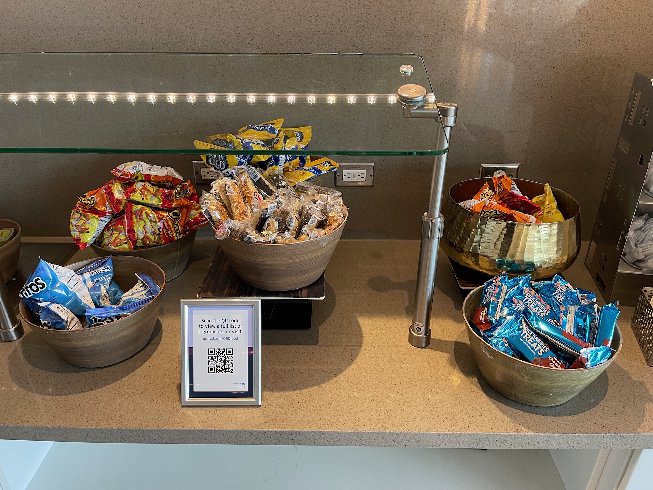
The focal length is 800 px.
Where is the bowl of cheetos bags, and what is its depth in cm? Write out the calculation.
Location: (141, 216)
Endpoints: (71, 212), (207, 221)
Apparent size = √((207 − 71)² + (221 − 212)²) = 136 px
Actual size ≈ 33.7 cm
Distance = focal length × actual size / apparent size = 800 × 33.7 / 136 = 198.2 cm
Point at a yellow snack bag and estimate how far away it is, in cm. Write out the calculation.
Location: (308, 170)
Endpoints: (284, 175), (337, 163)
Apparent size = √((337 − 284)² + (175 − 163)²) = 54 px
Actual size ≈ 12.3 cm
Distance = focal length × actual size / apparent size = 800 × 12.3 / 54 = 182.2 cm
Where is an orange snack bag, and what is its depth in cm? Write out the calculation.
Location: (153, 224)
Endpoints: (125, 225), (184, 224)
Apparent size = √((184 − 125)² + (225 − 224)²) = 59 px
Actual size ≈ 14.7 cm
Distance = focal length × actual size / apparent size = 800 × 14.7 / 59 = 199.3 cm
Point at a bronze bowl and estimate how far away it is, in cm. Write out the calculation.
Location: (510, 236)
Endpoints: (444, 228), (580, 243)
Apparent size = √((580 − 444)² + (243 − 228)²) = 137 px
Actual size ≈ 32.1 cm
Distance = focal length × actual size / apparent size = 800 × 32.1 / 137 = 187.4 cm
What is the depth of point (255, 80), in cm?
181.4
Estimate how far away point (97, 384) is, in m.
1.802
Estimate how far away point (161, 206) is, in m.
2.004
